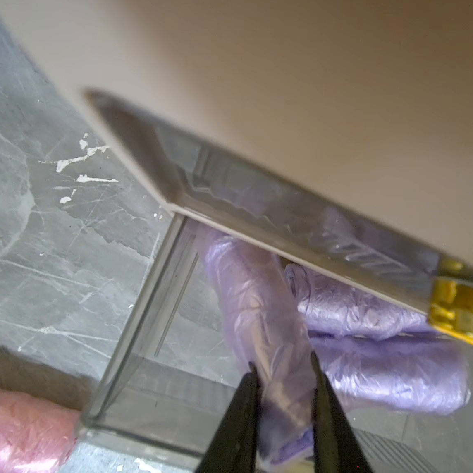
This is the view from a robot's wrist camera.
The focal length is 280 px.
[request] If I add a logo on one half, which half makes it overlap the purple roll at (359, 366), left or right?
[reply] right
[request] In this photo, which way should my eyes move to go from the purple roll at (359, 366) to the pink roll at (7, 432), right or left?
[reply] left
